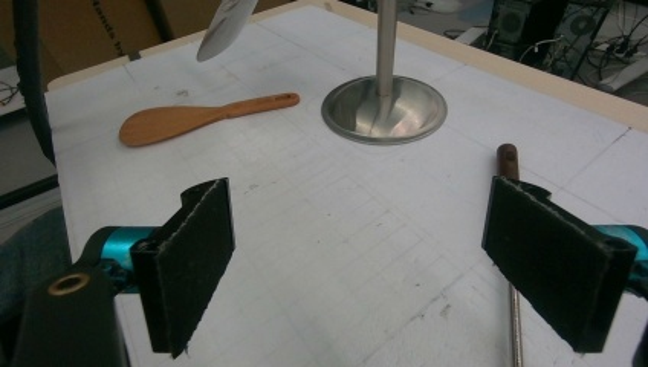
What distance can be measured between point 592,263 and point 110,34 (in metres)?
1.792

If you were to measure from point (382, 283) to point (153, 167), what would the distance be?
0.890 ft

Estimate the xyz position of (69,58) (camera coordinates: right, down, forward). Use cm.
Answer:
(-96.3, -47.0, 124.7)

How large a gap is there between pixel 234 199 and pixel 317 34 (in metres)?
0.382

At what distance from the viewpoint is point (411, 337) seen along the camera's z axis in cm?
21.3

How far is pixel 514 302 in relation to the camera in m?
0.216

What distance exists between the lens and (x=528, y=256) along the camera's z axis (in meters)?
0.081

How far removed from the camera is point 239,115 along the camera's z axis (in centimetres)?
41.1

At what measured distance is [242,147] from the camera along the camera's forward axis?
0.370 m

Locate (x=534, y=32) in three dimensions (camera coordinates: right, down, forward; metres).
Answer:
(0.911, -0.650, 1.429)

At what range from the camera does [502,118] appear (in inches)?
14.35

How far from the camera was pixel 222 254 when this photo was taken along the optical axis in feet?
0.299

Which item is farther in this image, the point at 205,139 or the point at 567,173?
the point at 205,139

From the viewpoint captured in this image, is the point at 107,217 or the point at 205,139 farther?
the point at 205,139

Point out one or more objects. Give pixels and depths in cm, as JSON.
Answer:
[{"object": "ladle handle", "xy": [508, 162], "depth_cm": 29.4}]

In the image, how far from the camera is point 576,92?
1.328 ft

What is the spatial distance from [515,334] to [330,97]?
1.023 feet
